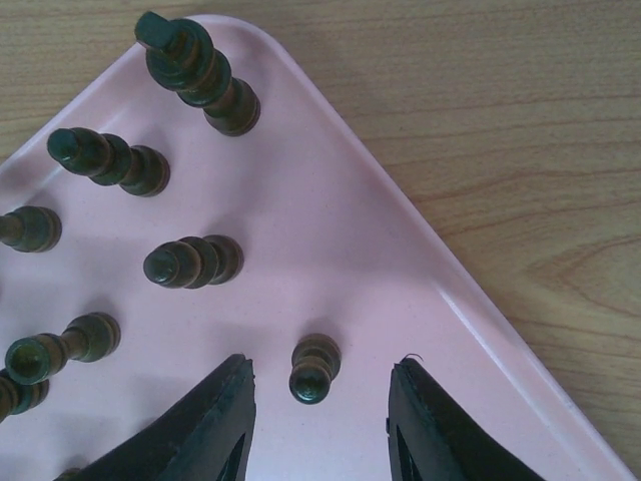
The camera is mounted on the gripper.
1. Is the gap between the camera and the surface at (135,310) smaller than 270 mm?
Yes
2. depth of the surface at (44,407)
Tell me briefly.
That's 141 mm.
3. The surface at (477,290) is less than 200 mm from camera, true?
Yes
